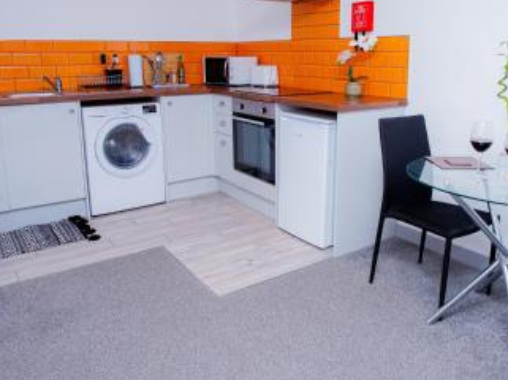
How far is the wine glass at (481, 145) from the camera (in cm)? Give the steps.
Edge pixels: (481, 121), (481, 170)
Physical size: about 21.8 cm
Size in pixels = 170 - 121 = 49 px
Focal length: about 450 px
Depth = focal length * physical size / size in pixels = 450 * 21.8 / 49 = 200.2 cm
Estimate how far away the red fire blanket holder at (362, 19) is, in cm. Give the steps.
Edge pixels: (362, 0), (362, 33)
Physical size: about 23.7 cm
Size in pixels = 33 - 0 = 33 px
Depth = focal length * physical size / size in pixels = 450 * 23.7 / 33 = 323.2 cm
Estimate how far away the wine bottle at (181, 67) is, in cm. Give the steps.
Edge pixels: (180, 54), (180, 84)
Physical size: about 29.4 cm
Size in pixels = 84 - 54 = 30 px
Depth = focal length * physical size / size in pixels = 450 * 29.4 / 30 = 441.0 cm
